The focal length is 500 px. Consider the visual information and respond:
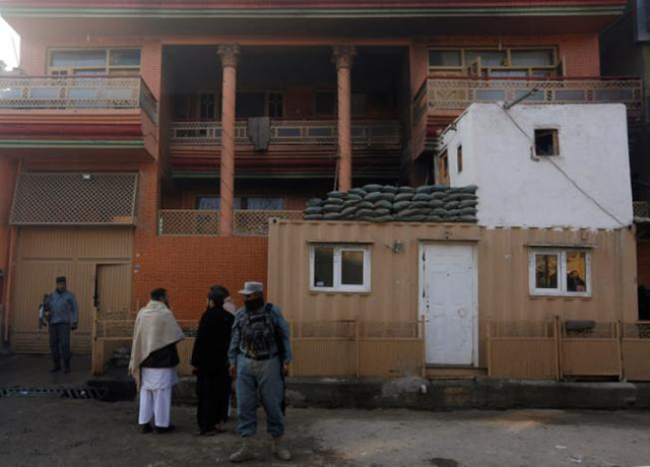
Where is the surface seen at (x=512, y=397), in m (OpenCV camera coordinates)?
(2.99, 2.62, 8.04)

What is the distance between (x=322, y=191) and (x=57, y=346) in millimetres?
8559

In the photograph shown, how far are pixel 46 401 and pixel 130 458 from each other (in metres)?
3.47

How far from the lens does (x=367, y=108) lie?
1620cm

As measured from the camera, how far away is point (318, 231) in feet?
29.6

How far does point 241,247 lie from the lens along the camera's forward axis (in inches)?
483

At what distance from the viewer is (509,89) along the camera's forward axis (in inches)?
499

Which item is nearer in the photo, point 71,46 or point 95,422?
point 95,422

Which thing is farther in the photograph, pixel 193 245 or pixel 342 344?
pixel 193 245

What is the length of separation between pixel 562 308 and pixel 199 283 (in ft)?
25.9

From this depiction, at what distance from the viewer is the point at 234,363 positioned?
5.44 meters

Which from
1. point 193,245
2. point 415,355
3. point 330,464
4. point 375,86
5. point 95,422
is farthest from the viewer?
point 375,86

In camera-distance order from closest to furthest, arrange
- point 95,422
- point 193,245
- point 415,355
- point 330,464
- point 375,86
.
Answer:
point 330,464, point 95,422, point 415,355, point 193,245, point 375,86

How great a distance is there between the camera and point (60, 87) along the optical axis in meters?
12.3

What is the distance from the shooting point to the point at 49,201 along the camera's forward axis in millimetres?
12531

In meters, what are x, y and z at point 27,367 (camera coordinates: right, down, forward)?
(-6.14, 2.76, 10.40)

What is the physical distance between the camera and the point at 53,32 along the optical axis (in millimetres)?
13422

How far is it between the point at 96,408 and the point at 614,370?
325 inches

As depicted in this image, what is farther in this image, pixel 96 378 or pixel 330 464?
pixel 96 378

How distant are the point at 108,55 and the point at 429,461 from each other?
42.9 ft

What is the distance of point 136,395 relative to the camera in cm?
805

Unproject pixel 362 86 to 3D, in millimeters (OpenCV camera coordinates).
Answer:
(1193, -4725, 16203)

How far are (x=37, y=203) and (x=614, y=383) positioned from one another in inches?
513
